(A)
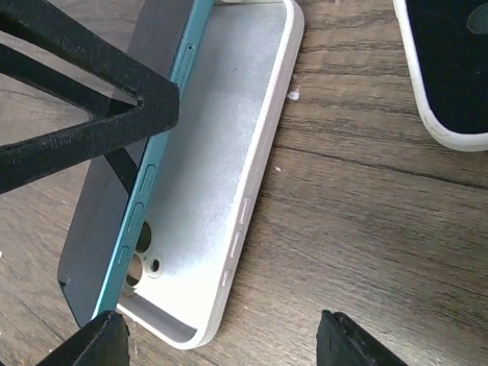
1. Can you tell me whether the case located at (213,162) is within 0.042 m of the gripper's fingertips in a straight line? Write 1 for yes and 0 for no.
0
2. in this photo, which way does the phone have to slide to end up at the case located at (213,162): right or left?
right
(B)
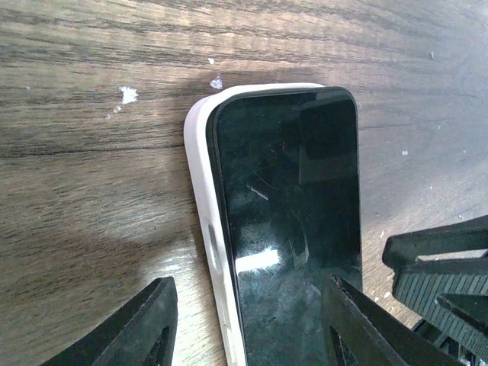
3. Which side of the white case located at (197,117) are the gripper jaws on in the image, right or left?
right
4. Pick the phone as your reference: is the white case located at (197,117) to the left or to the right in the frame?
left
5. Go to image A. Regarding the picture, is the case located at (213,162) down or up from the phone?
up
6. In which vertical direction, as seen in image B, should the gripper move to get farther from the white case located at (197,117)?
down
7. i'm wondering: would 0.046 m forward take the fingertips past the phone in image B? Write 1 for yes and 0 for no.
1
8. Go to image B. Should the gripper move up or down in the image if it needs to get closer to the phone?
up
